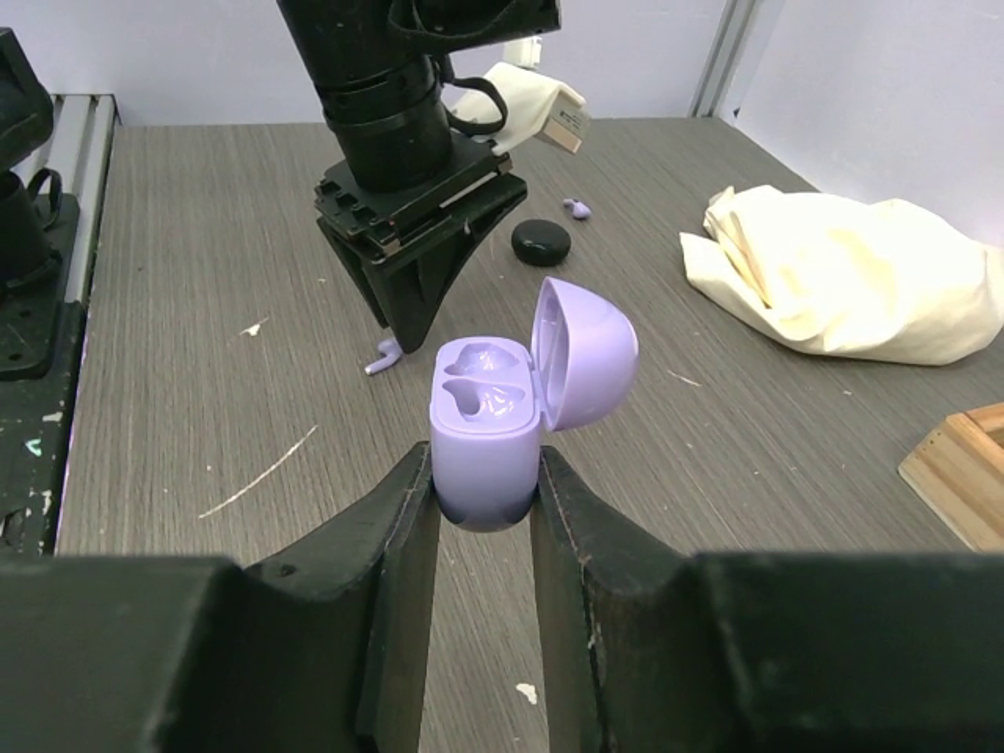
Camera-wise, the small black cap or the lilac charging case, which is closer? the lilac charging case
Not the length, the width: how wide is the small black cap? A rough figure will do. 5 centimeters
